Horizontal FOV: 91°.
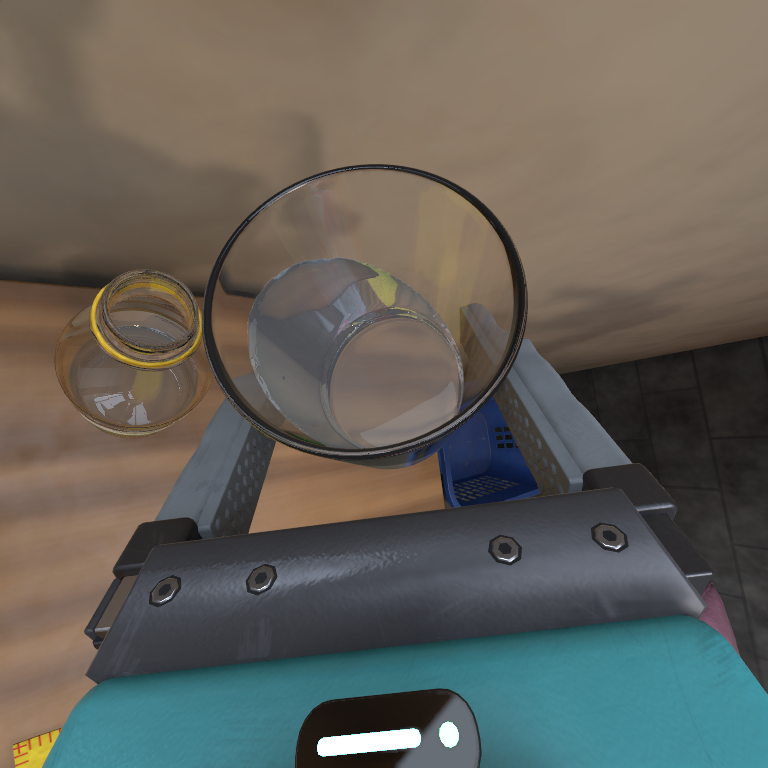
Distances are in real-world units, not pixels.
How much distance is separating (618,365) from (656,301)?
4.220 feet

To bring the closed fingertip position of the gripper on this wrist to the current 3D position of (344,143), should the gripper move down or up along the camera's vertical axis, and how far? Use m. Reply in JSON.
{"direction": "up", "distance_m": 0.098}

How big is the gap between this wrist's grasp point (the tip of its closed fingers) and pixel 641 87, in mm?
168

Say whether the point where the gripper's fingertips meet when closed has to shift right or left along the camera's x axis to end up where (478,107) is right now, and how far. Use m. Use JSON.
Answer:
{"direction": "right", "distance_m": 0.046}

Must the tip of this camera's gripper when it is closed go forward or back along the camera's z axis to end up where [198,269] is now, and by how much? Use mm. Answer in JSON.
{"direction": "forward", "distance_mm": 131}

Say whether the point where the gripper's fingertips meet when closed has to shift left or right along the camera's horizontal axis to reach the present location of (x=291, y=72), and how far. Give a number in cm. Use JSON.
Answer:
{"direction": "left", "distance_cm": 3.4}

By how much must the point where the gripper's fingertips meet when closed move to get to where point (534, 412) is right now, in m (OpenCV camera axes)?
(0.041, 0.029, -0.071)

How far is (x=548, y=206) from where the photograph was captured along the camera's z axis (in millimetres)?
268

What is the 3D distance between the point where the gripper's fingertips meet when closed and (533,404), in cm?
8.4

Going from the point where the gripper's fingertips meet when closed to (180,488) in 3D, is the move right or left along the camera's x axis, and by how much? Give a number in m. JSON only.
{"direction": "left", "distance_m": 0.047}

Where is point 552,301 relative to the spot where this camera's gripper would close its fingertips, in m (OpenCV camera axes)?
(0.238, -0.094, 0.356)

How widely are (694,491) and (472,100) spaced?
1.889 m

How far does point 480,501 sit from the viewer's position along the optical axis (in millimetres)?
1218

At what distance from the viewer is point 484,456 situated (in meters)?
1.585

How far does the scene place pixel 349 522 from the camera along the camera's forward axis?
63mm

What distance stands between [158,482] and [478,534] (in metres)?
0.300

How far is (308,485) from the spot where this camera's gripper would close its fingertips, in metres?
0.231

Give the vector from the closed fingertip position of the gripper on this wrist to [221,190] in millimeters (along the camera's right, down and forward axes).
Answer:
(-88, -86, 41)

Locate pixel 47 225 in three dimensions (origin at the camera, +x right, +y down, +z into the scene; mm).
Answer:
(-198, -93, 220)

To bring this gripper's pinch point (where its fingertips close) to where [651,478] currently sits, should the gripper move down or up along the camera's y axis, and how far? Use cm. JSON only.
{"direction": "down", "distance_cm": 4.0}
